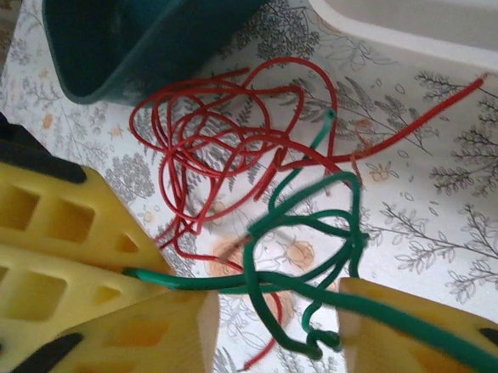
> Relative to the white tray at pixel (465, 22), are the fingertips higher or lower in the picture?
lower
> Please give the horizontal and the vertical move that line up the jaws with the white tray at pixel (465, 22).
right by 9.8 centimeters and up by 6.9 centimeters
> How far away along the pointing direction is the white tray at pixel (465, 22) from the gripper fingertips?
11.5 centimeters
